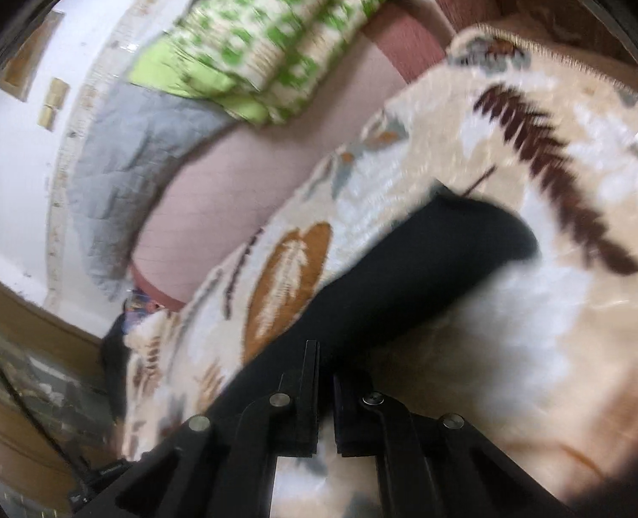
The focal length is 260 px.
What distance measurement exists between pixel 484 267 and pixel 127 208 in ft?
1.772

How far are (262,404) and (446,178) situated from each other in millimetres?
189

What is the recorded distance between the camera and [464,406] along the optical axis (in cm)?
10.0

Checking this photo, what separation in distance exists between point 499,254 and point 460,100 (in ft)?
0.614

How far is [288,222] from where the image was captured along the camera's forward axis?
0.333 m

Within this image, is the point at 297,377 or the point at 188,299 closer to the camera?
the point at 297,377

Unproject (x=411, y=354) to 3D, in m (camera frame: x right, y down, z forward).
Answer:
(0.054, 0.054, 0.137)

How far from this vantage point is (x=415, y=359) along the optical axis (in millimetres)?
134

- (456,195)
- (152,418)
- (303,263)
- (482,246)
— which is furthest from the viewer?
(152,418)

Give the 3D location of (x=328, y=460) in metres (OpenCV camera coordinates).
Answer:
(0.006, 0.135, 0.136)

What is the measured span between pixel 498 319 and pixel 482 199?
3.19 inches

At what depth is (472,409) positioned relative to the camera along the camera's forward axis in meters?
0.096

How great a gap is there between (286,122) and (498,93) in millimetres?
270

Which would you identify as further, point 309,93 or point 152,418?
point 152,418

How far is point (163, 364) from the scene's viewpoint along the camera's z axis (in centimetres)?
44.5

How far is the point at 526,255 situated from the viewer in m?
0.110

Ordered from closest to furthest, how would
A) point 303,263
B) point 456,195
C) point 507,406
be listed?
point 507,406 < point 456,195 < point 303,263

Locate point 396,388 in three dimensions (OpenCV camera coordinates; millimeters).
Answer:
(45, 74, 132)

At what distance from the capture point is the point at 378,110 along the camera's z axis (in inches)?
12.46

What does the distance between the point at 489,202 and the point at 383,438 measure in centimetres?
15.0

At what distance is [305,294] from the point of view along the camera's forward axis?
23.7cm

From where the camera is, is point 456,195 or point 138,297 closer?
point 456,195

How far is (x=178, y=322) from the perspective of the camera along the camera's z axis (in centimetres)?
48.7
